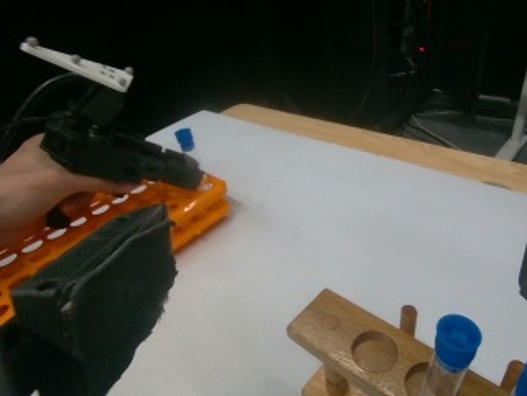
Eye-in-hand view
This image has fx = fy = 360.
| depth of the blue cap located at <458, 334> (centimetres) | 14 |
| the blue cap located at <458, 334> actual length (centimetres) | 2 |
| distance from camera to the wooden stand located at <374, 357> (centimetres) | 18 |
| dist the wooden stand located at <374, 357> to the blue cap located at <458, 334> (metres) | 0.06 |
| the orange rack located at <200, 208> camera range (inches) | 15 |
